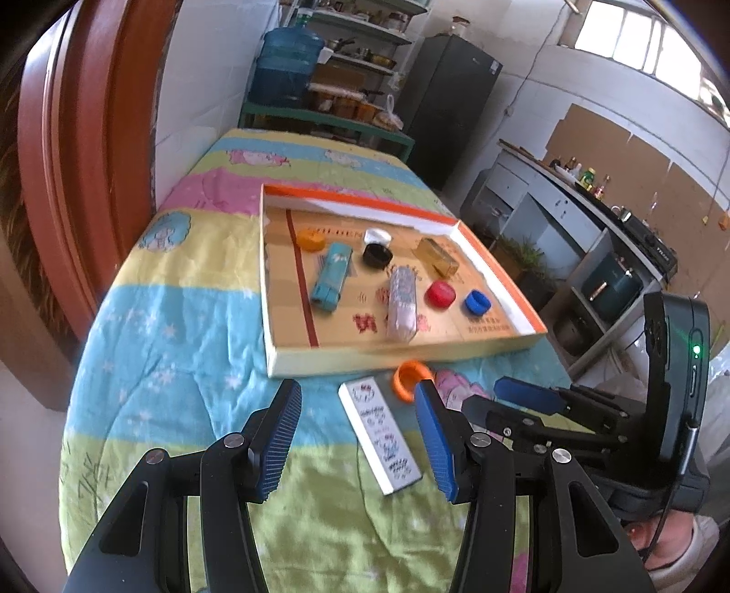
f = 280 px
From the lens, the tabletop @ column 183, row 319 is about 17.6 cm away.
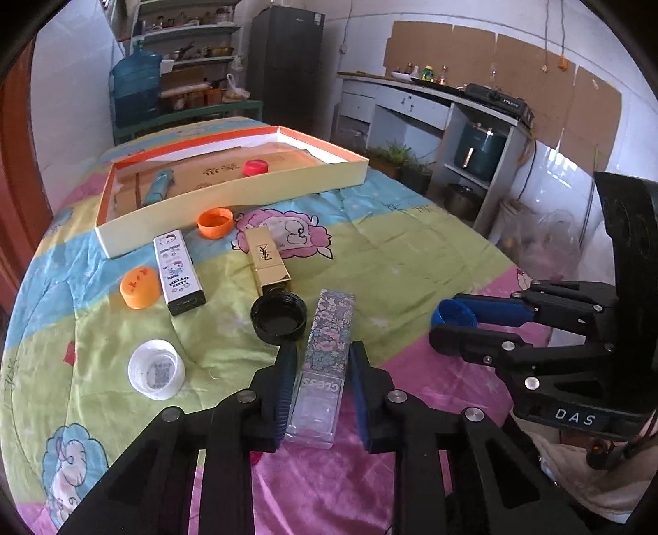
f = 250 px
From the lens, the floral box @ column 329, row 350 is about 11.2 cm away.
